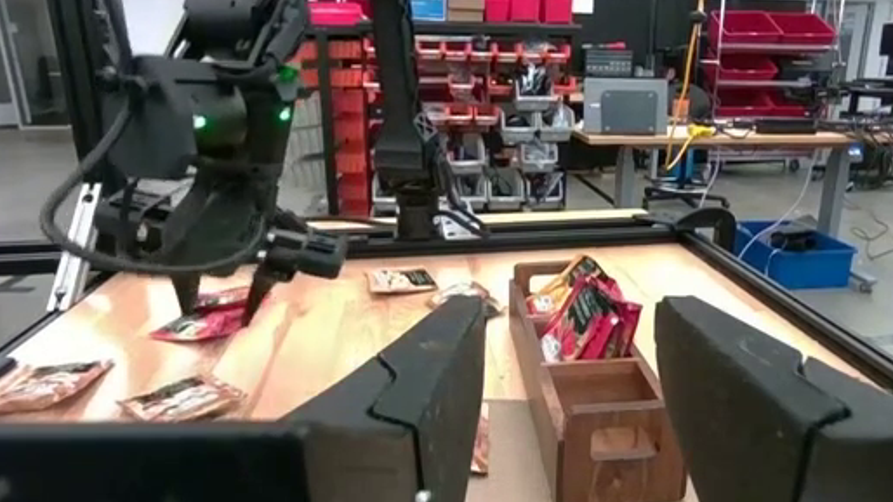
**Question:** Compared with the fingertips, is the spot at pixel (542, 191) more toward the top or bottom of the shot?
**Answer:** top

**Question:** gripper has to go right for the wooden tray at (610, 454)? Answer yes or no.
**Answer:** yes

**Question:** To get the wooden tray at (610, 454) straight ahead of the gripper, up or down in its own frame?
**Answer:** down

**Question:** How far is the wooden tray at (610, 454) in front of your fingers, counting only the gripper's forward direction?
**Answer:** 16.4 centimeters

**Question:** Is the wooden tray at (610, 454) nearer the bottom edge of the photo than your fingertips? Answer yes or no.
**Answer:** yes

